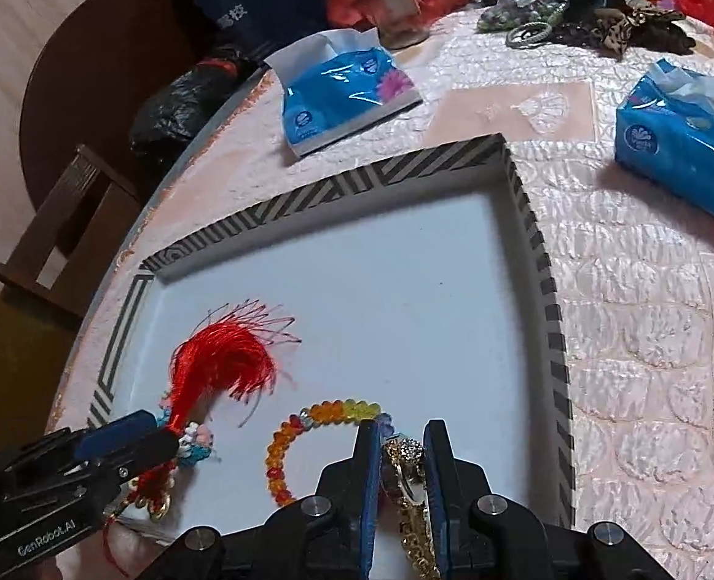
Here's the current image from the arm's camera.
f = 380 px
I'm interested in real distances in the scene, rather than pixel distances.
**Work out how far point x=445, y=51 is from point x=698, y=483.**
18.8 inches

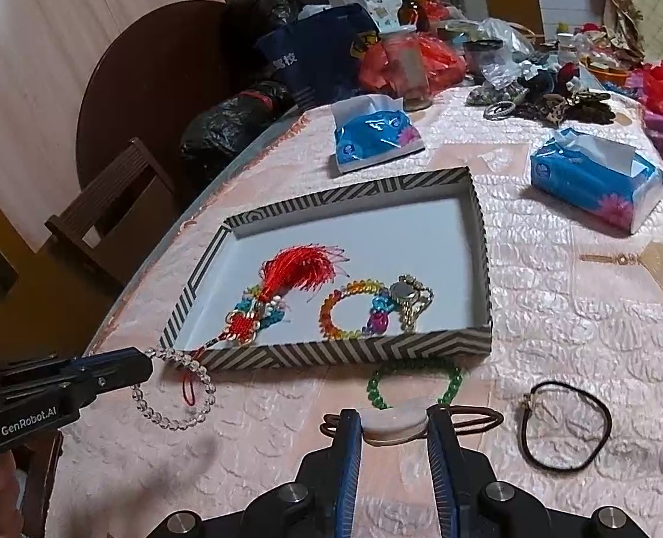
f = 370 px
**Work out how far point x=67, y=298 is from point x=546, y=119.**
43.0 inches

